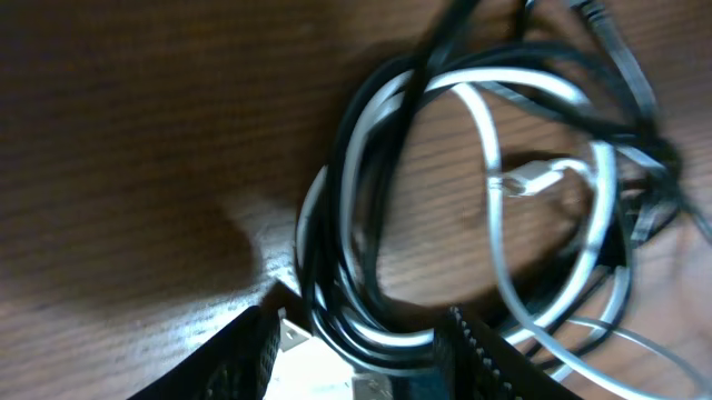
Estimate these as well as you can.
the spot at (402,322) camera depth:
13.1 centimeters
the spot at (402,322) distance from the spot at (603,97):
11.2 centimeters
lens-to-spot at (297,167) distance:
10.1 centimeters
